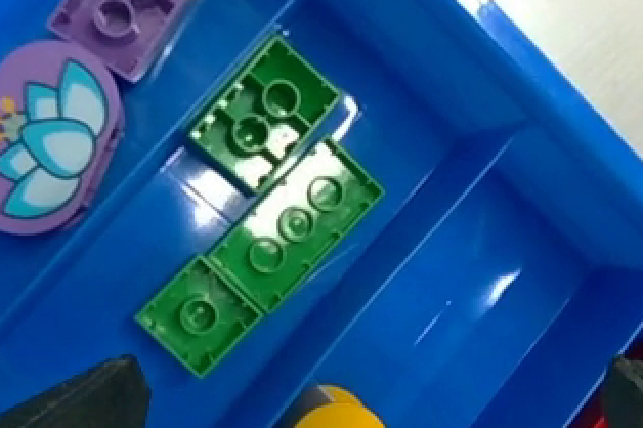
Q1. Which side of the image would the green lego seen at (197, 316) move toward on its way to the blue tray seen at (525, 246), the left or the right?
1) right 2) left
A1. 1) right

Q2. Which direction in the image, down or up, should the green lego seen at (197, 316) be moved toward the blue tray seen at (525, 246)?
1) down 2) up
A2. 2) up

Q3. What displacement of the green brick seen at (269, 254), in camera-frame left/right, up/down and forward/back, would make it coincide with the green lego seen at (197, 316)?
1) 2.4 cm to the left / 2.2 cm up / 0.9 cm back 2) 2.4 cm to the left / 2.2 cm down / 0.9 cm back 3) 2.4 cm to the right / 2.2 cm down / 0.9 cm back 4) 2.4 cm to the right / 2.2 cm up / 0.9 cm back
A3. 2) 2.4 cm to the left / 2.2 cm down / 0.9 cm back

